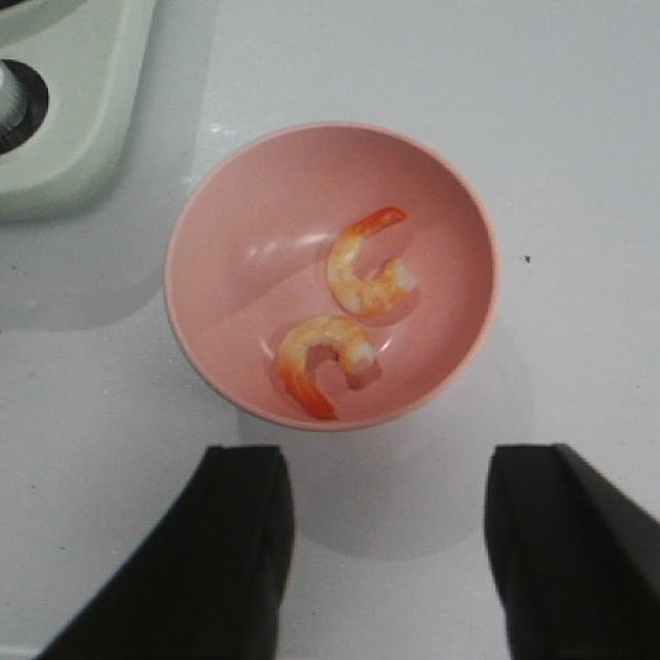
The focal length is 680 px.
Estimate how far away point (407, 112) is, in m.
0.370
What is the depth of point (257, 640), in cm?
9.2
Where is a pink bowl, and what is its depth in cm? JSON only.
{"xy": [259, 226], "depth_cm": 31.3}
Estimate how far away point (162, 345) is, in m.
0.324
